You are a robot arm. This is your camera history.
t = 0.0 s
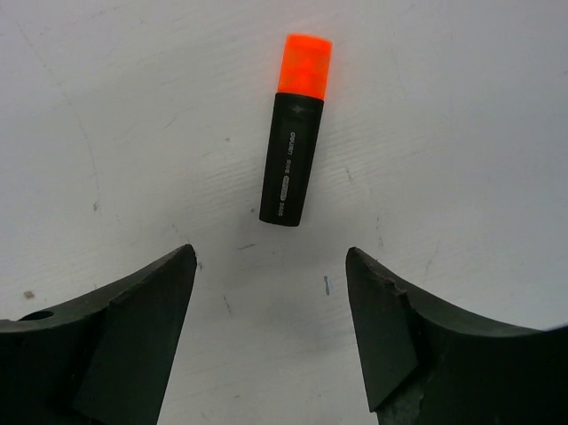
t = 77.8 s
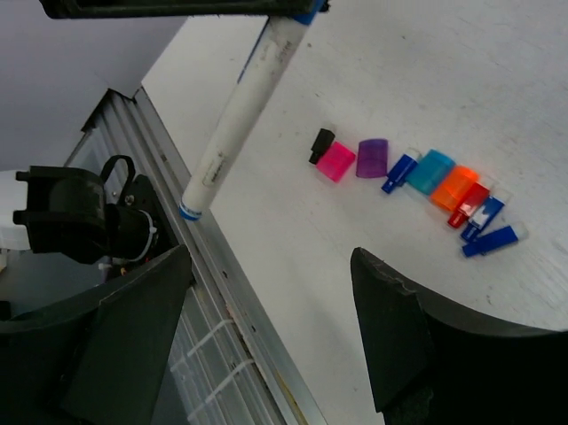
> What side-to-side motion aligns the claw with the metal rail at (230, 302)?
Left by 5.0 cm
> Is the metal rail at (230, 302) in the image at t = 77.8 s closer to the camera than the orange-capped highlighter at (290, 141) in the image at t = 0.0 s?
Nope
